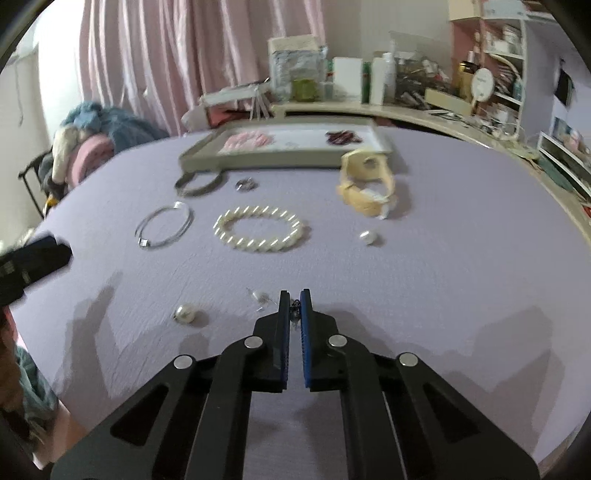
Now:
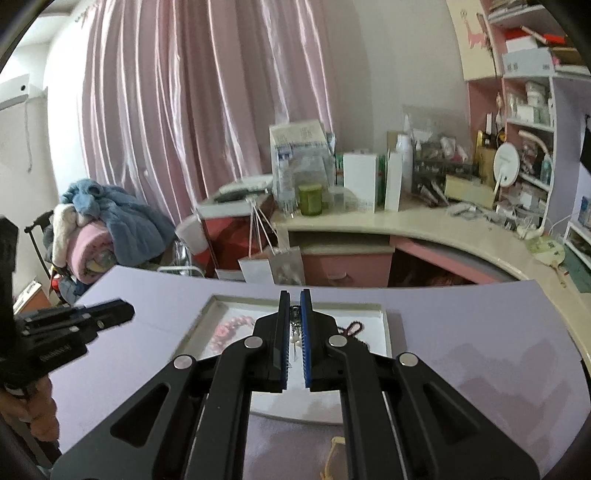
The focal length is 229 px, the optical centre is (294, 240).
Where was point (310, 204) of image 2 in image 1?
[304, 91]
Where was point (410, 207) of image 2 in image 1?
[393, 105]
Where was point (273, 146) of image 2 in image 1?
[271, 52]
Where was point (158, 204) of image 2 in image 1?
[155, 118]
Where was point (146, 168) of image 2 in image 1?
[146, 88]
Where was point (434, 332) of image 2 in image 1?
[415, 144]
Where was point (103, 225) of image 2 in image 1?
[105, 135]
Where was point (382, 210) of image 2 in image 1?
[367, 103]
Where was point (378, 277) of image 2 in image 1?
hidden
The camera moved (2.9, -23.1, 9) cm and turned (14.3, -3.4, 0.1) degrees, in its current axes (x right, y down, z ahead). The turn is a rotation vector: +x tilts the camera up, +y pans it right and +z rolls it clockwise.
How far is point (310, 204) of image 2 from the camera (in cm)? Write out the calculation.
In image 1: (304, 91)
Lens distortion: too large to triangulate
Estimated depth ≈ 72.2 cm
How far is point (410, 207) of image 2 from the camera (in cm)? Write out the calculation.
In image 1: (393, 105)
Lens distortion: too large to triangulate
Estimated depth ≈ 74.1 cm
